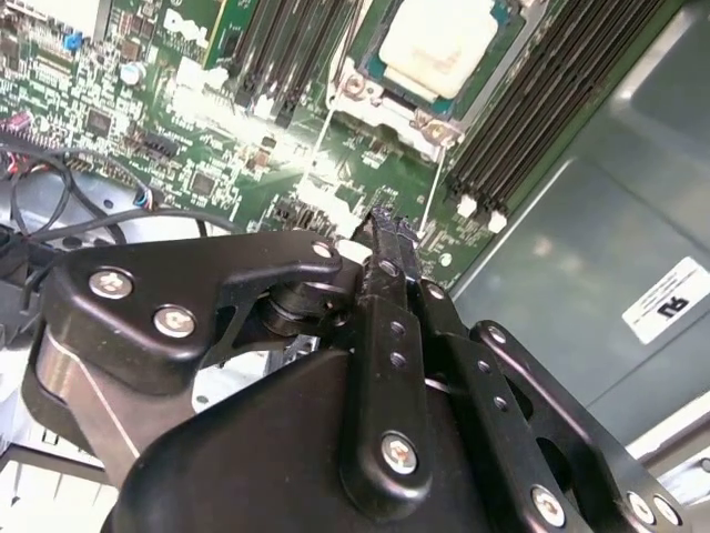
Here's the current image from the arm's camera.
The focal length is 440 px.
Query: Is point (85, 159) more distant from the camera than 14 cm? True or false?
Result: true
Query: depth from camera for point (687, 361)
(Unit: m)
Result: about 0.134 m
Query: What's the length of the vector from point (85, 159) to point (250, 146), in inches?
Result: about 3.5 in
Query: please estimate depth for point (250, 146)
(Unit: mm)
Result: about 231 mm
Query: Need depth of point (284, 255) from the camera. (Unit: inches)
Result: about 4.1 in
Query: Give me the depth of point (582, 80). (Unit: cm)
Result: about 21.1 cm
